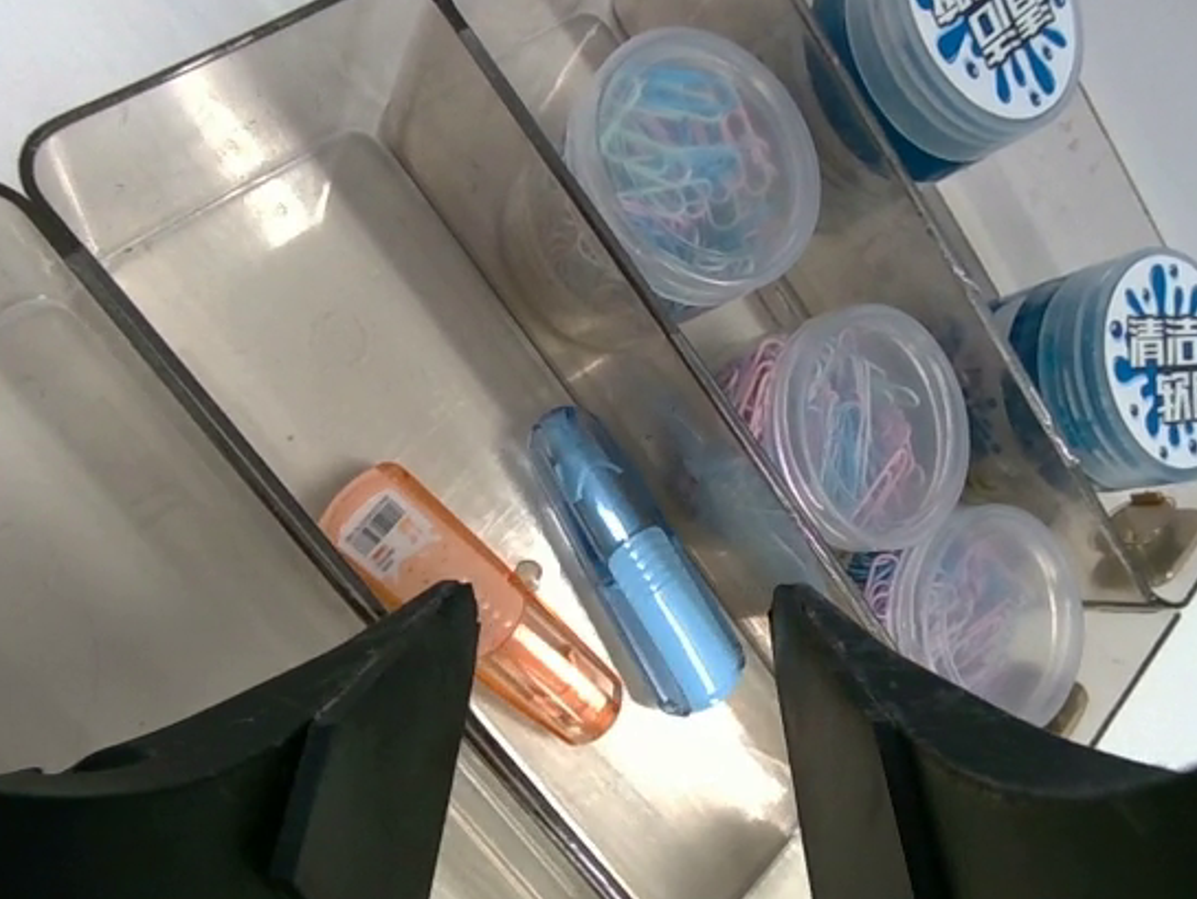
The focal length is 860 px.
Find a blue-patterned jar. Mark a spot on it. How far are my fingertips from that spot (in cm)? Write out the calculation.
Where the fingertips would meet: at (620, 599), depth ≈ 14.9 cm
Blue-patterned jar: at (1127, 348), depth ≈ 22.0 cm
Forward = object depth - fingertip depth = 22.0 - 14.9 = 7.1 cm
Right of the fingertips ≈ 12.8 cm
Down from the fingertips ≈ -5.7 cm
Total distance = √(forward² + right² + down²) = √(7.1² + 12.8² + (-5.7)²) = 15.7 cm
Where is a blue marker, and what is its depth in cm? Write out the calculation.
Position in the image: (675, 625)
Edge pixels: (556, 409), (716, 703)
Span in pixels = √((716 - 556)² + (703 - 409)²) = 335 px
Actual span ≈ 8.3 cm
Distance from the camera = focal length × actual span / span in pixels = 860 × 8.3 / 335 = 21.3 cm
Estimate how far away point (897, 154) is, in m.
0.22
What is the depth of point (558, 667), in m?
0.20
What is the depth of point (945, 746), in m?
0.08
